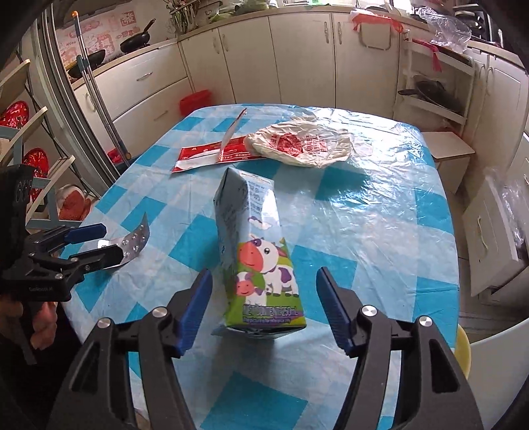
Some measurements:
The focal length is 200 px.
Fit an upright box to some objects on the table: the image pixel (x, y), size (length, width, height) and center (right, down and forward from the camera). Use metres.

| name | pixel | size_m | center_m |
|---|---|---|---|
| milk carton | [262, 290] | [0.119, 0.046, 0.058] | [-0.007, 0.025, 0.137] |

